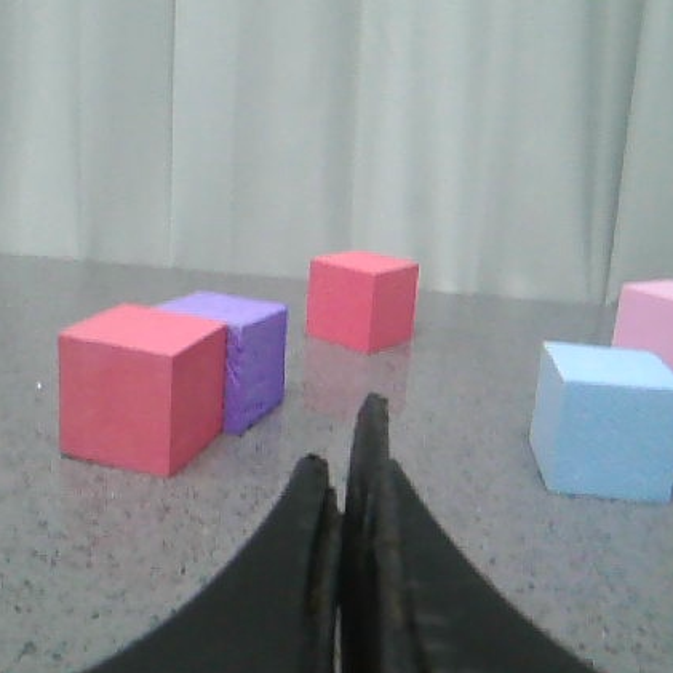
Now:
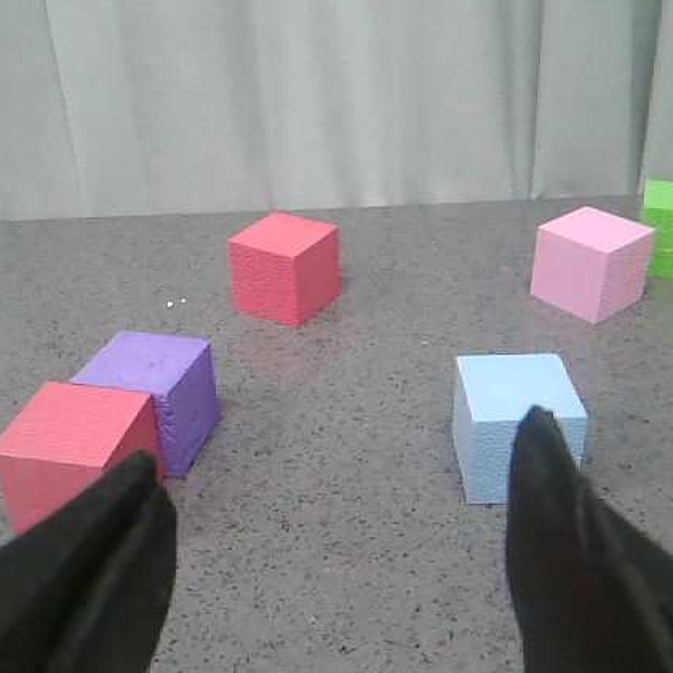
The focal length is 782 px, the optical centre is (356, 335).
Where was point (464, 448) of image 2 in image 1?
[548, 429]
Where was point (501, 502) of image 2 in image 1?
[585, 493]
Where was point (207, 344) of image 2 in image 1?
[285, 309]
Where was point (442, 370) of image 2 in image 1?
[517, 398]
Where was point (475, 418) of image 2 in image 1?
[567, 377]
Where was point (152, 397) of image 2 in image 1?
[227, 327]
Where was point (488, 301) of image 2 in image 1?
hidden
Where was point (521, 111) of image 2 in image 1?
[602, 215]
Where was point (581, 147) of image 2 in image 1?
[659, 257]
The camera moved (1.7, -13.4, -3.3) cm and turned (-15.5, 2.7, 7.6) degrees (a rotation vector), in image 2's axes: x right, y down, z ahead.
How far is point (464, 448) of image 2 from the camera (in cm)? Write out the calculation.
Same point in image 1: (548, 429)
Lens distortion: small
Without the rotation = (548, 429) rotated by (15.5, -2.7, -7.6) degrees = (507, 193)
Shift in y = 193 − 448 = -255 px
Pixels from centre = 193 − 335 = -142 px
Depth = (focal length × move down − pixels from centre × move ahead) / shift = (782 × (-13.4) − (-142) × (-3.3)) / (-255) = (-10478.8 − 468.6) / (-255) = -10947.4 / (-255) = 42.9 cm
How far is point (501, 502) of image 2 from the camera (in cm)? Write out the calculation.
Same point in image 1: (585, 493)
Lens distortion: small
Without the rotation = (585, 493) rotated by (15.5, -2.7, -7.6) degrees = (547, 251)
Shift in y = 251 − 502 = -251 px
Pixels from centre = 251 − 335 = -84 px
Depth = (focal length × move down − pixels from centre × move ahead) / shift = (782 × (-13.4) − (-84) × (-3.3)) / (-251) = (-10478.8 − 277.2) / (-251) = -10756 / (-251) = 42.9 cm
